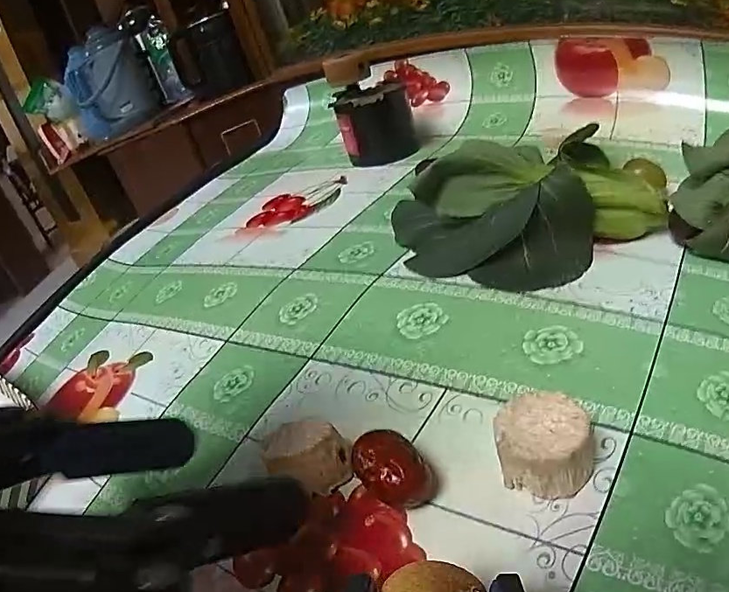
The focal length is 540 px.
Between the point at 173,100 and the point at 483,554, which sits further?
the point at 173,100

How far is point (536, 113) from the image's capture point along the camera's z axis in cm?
40.6

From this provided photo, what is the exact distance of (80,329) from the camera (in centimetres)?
36.5

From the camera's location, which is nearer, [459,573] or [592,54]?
[459,573]

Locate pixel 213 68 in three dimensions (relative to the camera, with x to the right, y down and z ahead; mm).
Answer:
(-407, -640, 1344)

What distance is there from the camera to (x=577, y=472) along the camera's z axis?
137mm

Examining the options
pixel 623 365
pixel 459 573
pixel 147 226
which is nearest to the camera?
pixel 459 573

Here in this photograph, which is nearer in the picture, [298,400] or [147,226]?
[298,400]

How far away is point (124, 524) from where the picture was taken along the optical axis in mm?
93

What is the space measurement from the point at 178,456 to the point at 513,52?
398mm

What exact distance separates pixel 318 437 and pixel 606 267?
6.00 inches

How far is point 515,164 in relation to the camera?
0.850ft

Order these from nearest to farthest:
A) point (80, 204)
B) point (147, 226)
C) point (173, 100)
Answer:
point (147, 226)
point (173, 100)
point (80, 204)

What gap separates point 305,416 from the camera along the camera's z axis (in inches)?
8.06

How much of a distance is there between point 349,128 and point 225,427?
268 mm

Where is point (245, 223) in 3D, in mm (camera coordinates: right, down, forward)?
(-89, -58, 401)

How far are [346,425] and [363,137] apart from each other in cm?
27.1

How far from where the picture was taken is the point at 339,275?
0.28 metres

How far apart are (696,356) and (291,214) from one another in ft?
0.93

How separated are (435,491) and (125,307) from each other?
28.4 cm

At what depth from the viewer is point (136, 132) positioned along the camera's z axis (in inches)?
57.36

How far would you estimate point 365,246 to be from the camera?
0.30 m

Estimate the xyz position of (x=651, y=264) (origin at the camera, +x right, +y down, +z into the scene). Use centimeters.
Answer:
(12.9, -2.1, 22.4)
